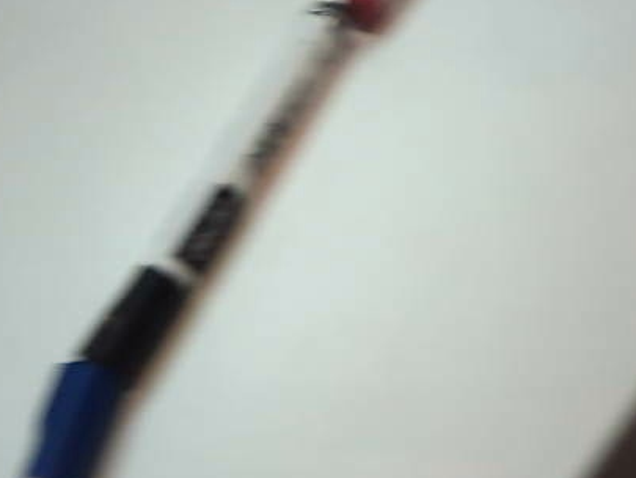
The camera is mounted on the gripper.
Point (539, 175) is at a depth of 21.2 cm.
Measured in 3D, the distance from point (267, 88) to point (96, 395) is 10.8 cm.
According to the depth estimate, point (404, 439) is 17.4 cm from the camera.
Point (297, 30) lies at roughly 25.8 cm from the camera.
